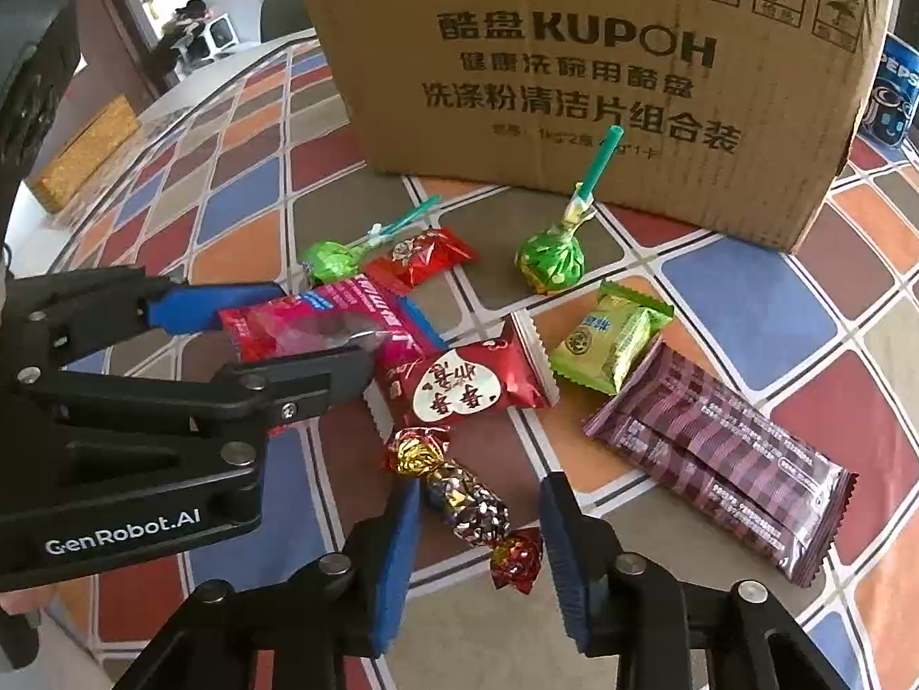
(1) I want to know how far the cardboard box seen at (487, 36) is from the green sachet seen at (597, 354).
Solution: 12.6 centimeters
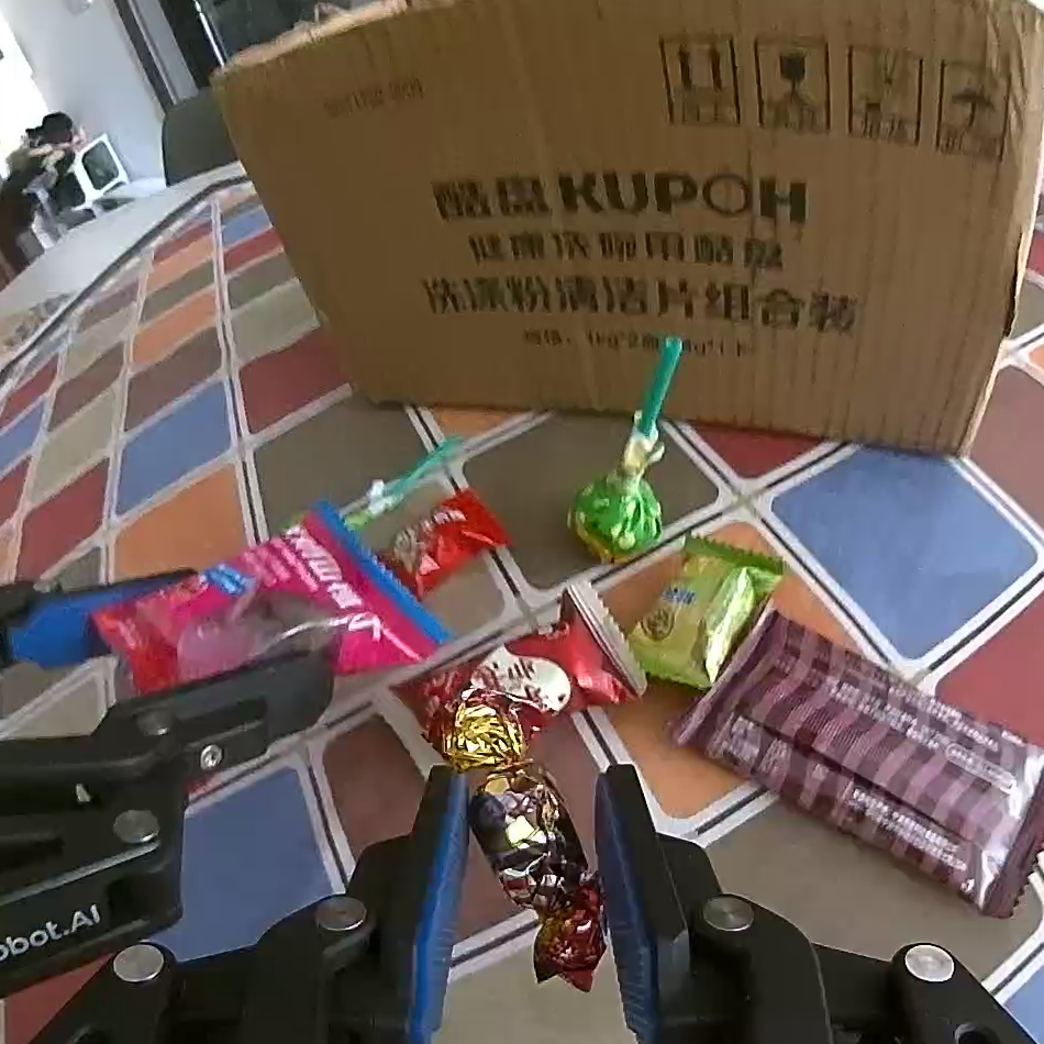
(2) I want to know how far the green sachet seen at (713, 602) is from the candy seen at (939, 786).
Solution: 7.2 centimeters
